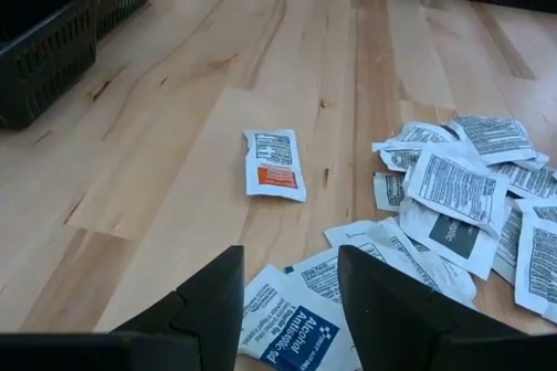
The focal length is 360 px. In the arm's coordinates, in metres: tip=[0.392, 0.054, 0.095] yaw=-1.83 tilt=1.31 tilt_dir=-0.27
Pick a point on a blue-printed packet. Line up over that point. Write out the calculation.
Blue-printed packet: at (298, 334)
Where the gripper would land: (283, 344)
Offset right in the image ≈ 0.006 m
Offset up in the image ≈ 0.005 m
Image right, in the arm's axes = (cos(yaw), sin(yaw)) = (cos(-1.83), sin(-1.83)) = (-0.256, -0.967)
Image up, in the arm's axes = (-sin(yaw), cos(yaw)) = (0.967, -0.256)
Move = offset right * image right + offset up * image up = 0.006 * (-0.256, -0.967) + 0.005 * (0.967, -0.256) = (0.003, -0.007) m
Target = tip + move = (0.392, 0.054) + (0.003, -0.007) = (0.395, 0.047) m
Length of the move = sqrt(0.003^2 + (-0.007)^2) = 0.008 m
Lined up before moving (within 0.02 m)? 0.008 < 0.02, so yes
